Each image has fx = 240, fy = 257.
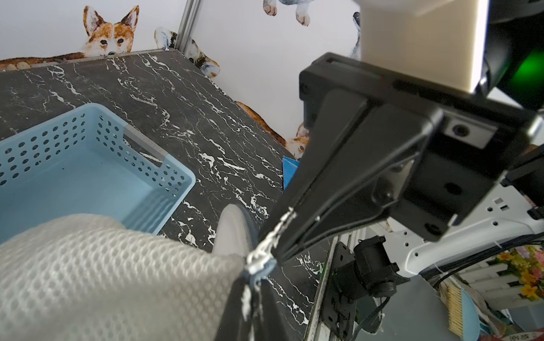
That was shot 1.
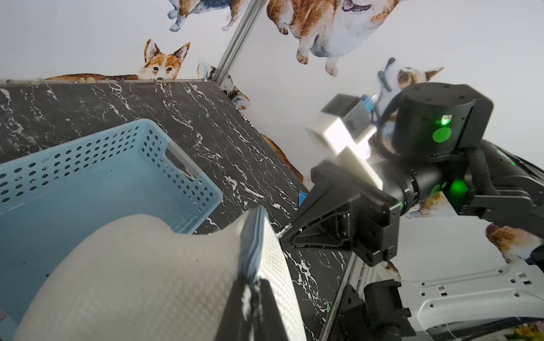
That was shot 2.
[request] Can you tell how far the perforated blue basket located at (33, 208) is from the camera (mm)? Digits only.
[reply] 301
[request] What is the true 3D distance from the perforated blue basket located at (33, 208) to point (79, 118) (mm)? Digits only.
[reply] 201
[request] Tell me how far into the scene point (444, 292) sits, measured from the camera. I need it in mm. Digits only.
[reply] 453
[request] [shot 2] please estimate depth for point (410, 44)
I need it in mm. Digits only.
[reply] 596
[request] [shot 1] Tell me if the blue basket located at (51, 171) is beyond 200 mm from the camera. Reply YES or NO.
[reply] YES
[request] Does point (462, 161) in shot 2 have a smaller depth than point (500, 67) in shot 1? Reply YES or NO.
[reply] NO
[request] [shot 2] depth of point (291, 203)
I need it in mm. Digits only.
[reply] 688
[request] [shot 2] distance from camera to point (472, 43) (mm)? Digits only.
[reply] 545
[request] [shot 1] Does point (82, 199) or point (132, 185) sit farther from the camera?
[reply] point (132, 185)
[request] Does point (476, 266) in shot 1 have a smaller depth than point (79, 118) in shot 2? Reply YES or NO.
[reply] NO
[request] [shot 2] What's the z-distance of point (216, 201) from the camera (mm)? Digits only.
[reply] 430
